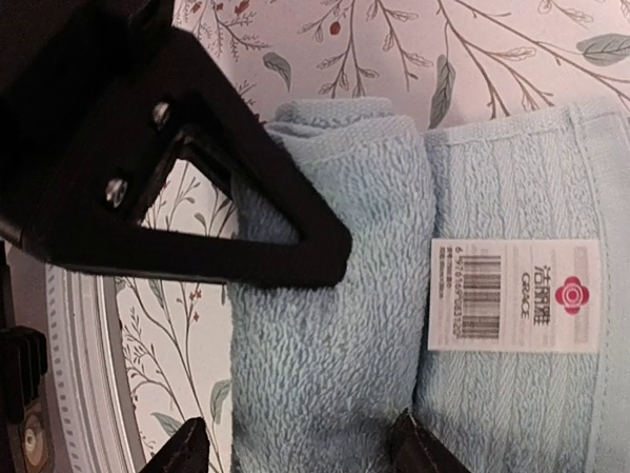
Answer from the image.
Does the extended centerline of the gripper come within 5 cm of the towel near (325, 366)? yes
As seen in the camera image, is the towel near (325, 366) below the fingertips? no
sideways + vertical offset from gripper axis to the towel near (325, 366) right by 0.6 cm; up by 2.3 cm
